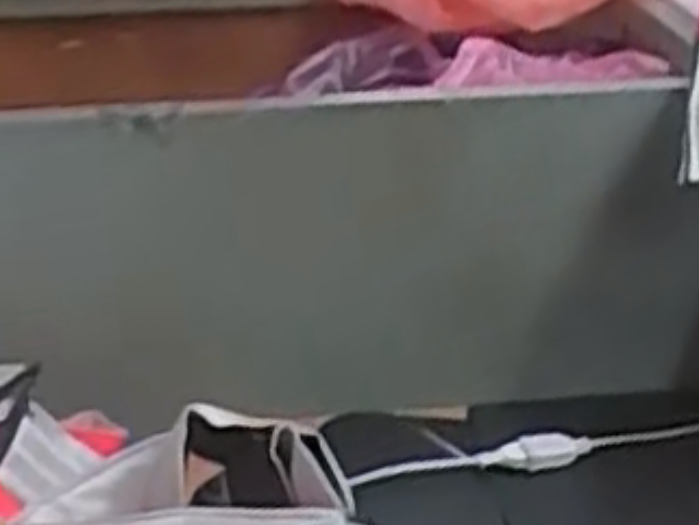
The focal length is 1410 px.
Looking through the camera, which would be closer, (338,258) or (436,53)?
(338,258)

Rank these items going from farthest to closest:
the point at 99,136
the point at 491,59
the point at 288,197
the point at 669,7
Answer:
the point at 669,7 → the point at 491,59 → the point at 288,197 → the point at 99,136

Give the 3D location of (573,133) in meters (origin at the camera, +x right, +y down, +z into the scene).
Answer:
(0.162, -0.093, 1.016)

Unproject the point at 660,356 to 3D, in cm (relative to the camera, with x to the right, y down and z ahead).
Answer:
(23.5, 7.1, 105.5)

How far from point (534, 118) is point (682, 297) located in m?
0.176

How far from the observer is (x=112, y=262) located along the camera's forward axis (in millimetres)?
1077

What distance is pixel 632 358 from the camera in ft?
3.443

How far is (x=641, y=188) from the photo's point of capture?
3.280 ft

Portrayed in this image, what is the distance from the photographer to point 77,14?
1274 mm

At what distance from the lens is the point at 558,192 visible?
3.462ft

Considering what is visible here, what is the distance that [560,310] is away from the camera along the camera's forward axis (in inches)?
40.71

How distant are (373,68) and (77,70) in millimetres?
285

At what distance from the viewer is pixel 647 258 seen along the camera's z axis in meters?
1.022

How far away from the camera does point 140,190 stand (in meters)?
0.999

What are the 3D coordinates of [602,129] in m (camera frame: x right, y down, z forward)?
(0.183, -0.096, 1.018)

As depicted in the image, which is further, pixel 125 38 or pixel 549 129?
pixel 125 38

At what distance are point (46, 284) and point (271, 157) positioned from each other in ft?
0.705

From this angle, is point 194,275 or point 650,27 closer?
point 194,275

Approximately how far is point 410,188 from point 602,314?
0.555 ft

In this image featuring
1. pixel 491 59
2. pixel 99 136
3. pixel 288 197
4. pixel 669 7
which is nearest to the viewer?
pixel 99 136

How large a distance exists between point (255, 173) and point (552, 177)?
22.1 centimetres

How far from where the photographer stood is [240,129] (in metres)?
0.951

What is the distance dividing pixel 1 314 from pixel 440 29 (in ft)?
1.474
